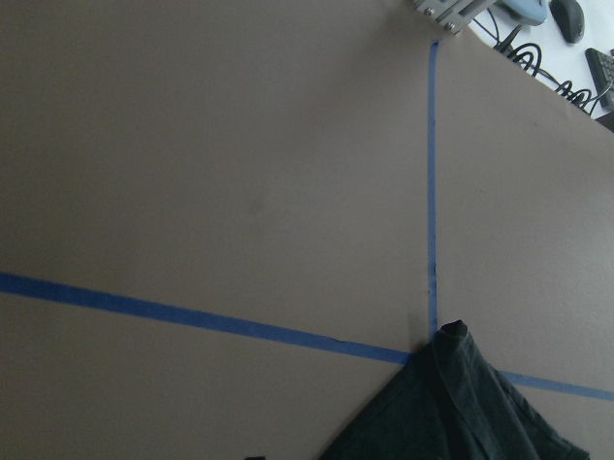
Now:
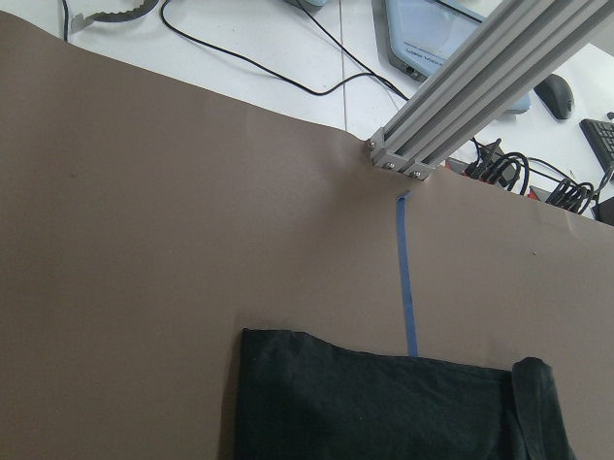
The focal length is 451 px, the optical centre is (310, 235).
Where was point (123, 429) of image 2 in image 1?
[210, 144]
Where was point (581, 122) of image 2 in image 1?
[586, 50]
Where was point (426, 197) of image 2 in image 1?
[455, 50]
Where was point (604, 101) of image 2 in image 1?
[610, 38]
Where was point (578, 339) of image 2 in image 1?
[561, 200]
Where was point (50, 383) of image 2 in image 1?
[155, 93]
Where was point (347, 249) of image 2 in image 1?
[388, 71]
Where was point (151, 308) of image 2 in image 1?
[232, 62]
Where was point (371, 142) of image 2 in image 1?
out of view
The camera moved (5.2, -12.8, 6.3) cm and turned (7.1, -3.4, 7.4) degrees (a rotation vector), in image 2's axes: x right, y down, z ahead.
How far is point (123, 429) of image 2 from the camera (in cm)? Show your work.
In image 1: (210, 144)
Lens distortion: small
Without the rotation = (210, 144) rotated by (-7.1, 3.4, -7.4) degrees = (232, 213)
Parallax in y = 213 - 429 = -216 px
Pixels from centre = 213 - 235 = -22 px
Depth = (focal length * move down - pixels from centre * move ahead) / parallax = (451 * (-12.8) - (-22) * 6.3) / (-216) = (-5772.8 - (-138.6)) / (-216) = -5634.2 / (-216) = 26.1 cm
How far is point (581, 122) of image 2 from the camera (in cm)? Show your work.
In image 1: (586, 50)
Lens distortion: small
Without the rotation = (586, 50) rotated by (-7.1, 3.4, -7.4) degrees = (587, 72)
Parallax in y = 72 - 122 = -50 px
Pixels from centre = 72 - 235 = -163 px
Depth = (focal length * move down - pixels from centre * move ahead) / parallax = (451 * (-12.8) - (-163) * 6.3) / (-50) = (-5772.8 - (-1026.9)) / (-50) = -4745.9 / (-50) = 94.9 cm
